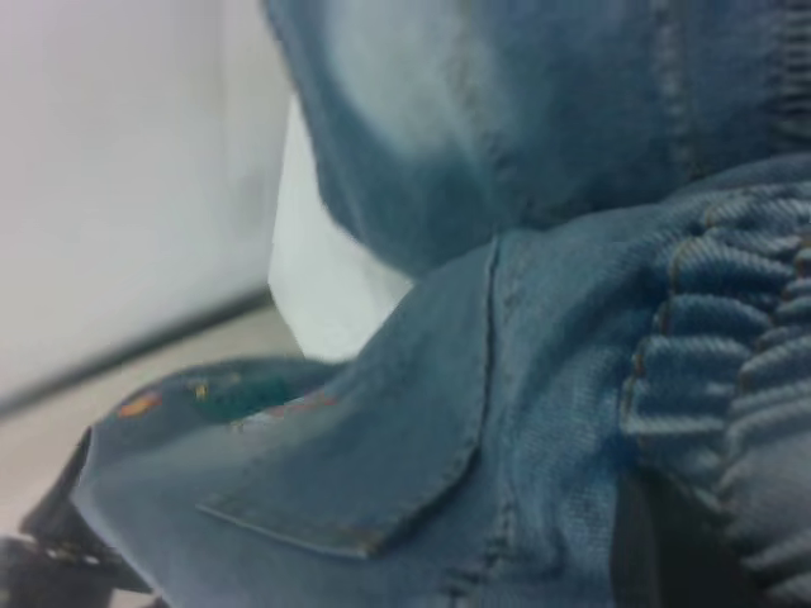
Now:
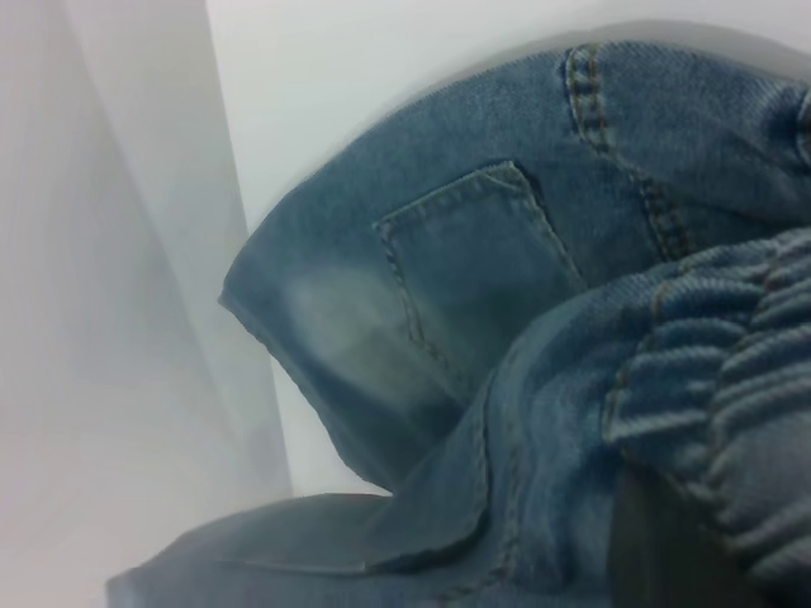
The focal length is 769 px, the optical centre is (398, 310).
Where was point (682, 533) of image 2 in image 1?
on the gripper
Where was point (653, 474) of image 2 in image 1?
on the gripper
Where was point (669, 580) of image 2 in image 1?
on the gripper
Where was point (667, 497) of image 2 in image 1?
on the gripper
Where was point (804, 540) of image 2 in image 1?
on the gripper
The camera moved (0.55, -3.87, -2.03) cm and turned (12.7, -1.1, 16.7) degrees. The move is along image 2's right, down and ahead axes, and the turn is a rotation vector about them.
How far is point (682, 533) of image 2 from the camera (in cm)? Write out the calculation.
Same point in image 1: it moves with the camera, so can't triangulate
Depth ≈ 10.0 cm
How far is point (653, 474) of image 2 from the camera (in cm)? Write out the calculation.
Same point in image 1: it moves with the camera, so can't triangulate
Depth ≈ 11.8 cm
